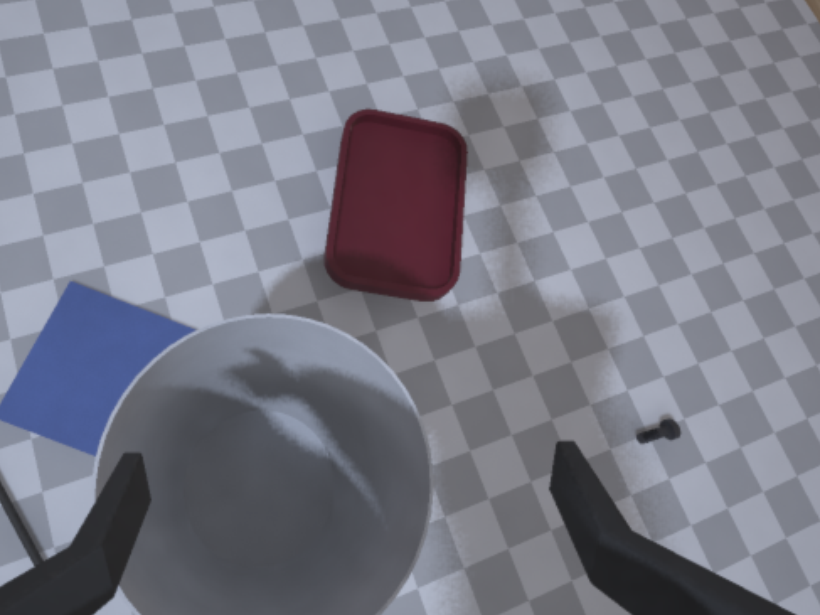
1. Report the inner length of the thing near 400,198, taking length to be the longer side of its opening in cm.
10
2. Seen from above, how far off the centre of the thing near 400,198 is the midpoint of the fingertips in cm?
17
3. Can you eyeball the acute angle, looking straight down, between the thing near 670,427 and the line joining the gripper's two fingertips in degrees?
15
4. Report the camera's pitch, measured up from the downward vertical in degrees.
23
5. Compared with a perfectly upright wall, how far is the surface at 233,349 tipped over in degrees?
2
